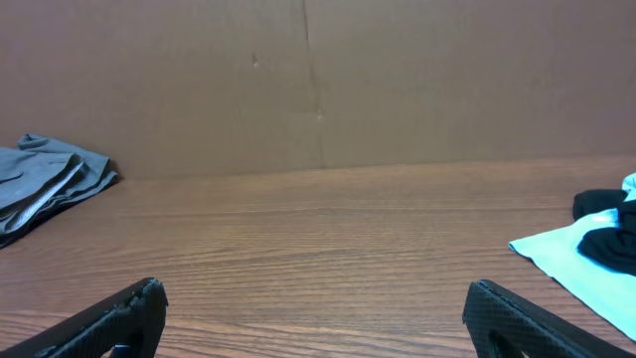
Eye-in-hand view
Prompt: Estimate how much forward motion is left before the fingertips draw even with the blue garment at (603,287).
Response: 0.159 meters

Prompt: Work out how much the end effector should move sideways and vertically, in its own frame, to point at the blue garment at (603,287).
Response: right 0.268 meters / down 0.146 meters

